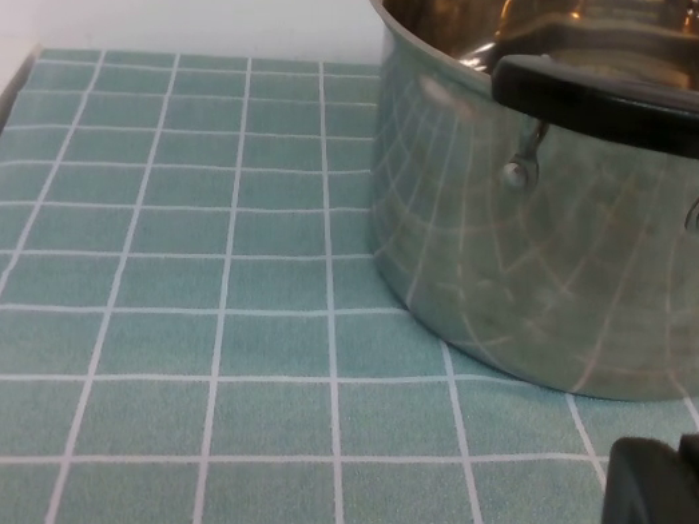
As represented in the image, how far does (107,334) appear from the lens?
34.7cm

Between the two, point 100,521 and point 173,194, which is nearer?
point 100,521

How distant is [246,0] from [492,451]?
0.38m

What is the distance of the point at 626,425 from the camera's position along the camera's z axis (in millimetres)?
324

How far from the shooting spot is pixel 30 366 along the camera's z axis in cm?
32.9

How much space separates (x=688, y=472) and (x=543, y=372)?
23.8cm

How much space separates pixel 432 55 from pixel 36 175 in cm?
25.2

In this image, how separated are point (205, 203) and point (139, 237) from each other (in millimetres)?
43

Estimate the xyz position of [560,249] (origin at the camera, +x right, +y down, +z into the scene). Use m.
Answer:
(0.076, -0.005, 0.292)

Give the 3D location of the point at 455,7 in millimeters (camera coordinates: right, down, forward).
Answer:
(54, -129, 417)

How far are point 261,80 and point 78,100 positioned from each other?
0.384 feet

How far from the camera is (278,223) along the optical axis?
1.375ft

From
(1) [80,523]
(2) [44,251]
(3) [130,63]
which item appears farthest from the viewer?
(3) [130,63]

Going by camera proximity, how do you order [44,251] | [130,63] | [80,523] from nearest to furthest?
[80,523]
[44,251]
[130,63]

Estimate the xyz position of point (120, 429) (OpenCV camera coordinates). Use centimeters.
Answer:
(-8.7, 6.4, 30.7)

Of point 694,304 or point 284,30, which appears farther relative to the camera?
point 284,30

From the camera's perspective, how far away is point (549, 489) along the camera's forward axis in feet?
0.97

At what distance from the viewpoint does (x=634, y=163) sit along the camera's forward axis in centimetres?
25.9

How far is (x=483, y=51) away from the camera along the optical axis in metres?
0.44

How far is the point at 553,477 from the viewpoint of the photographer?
301 mm

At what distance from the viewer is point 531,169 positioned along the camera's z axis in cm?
27.8

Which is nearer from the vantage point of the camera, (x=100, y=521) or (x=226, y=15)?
(x=100, y=521)

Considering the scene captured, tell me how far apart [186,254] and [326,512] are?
6.32 inches
